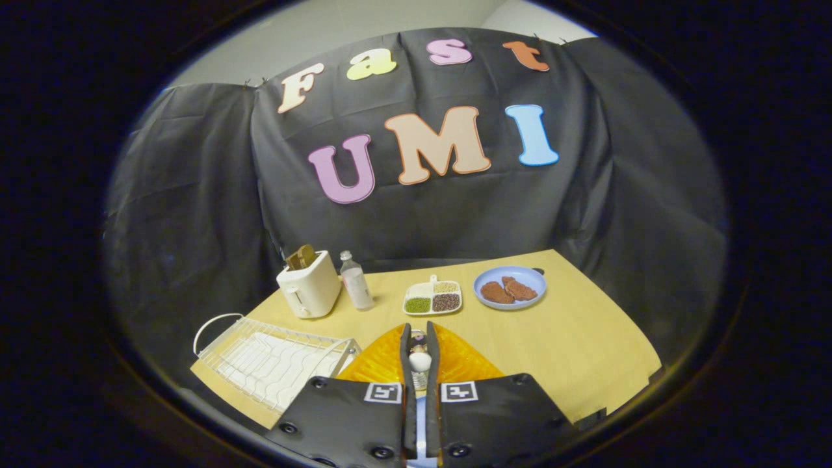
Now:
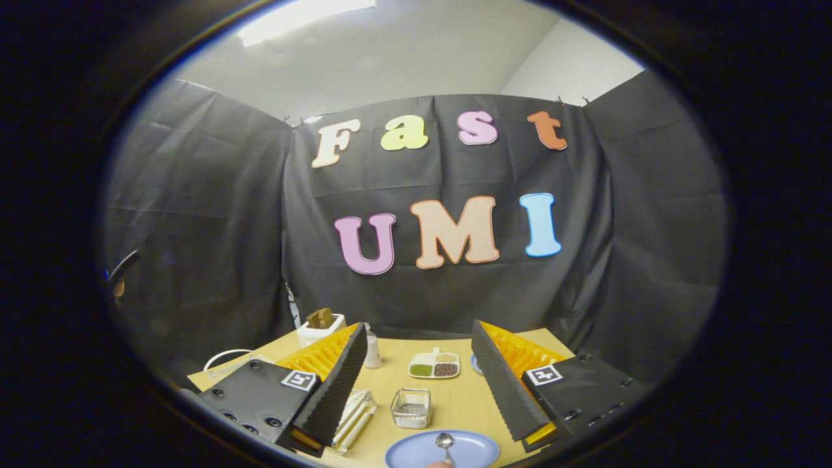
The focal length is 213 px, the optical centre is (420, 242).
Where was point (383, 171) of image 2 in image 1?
[352, 98]
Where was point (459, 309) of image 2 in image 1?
[455, 229]
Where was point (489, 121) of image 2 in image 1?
[461, 46]
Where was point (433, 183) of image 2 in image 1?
[407, 99]
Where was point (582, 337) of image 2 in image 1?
[594, 262]
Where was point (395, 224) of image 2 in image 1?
[371, 143]
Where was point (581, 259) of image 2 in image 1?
[582, 172]
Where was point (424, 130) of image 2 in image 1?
[391, 57]
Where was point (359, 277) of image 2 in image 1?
[341, 207]
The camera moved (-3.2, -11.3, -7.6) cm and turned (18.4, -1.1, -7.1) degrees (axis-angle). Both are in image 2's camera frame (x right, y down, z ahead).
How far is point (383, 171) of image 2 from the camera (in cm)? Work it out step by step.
Same point in image 1: (352, 98)
Lens distortion: too large to triangulate
Depth ~ 99.4 cm
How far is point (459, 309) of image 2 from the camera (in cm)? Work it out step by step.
Same point in image 1: (455, 229)
Lens distortion: too large to triangulate
Depth ~ 90.0 cm
